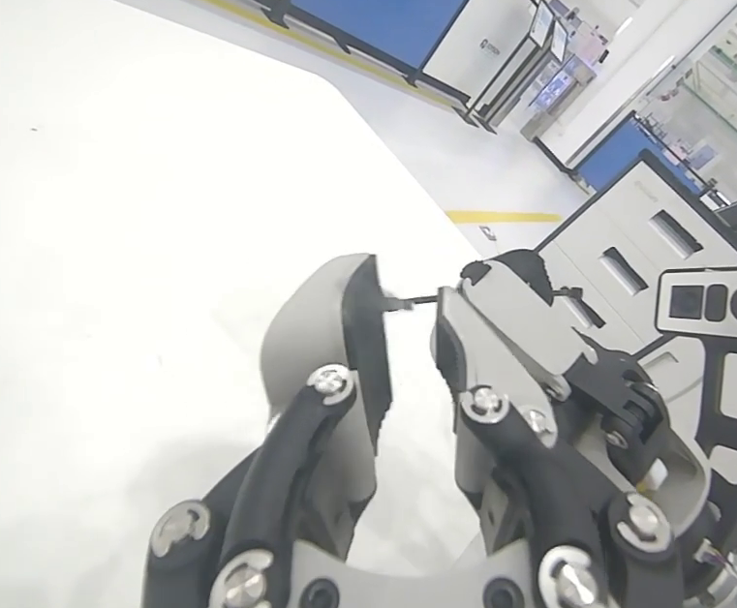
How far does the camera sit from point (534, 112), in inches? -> Approx. 149.6 in
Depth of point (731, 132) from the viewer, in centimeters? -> Approx. 372.9 cm
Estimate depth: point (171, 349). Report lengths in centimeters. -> Approx. 24.4 cm
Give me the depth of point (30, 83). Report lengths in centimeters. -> Approx. 30.4 cm
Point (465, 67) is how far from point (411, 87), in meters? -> Approx. 0.550 m
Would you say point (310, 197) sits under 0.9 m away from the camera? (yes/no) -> Yes
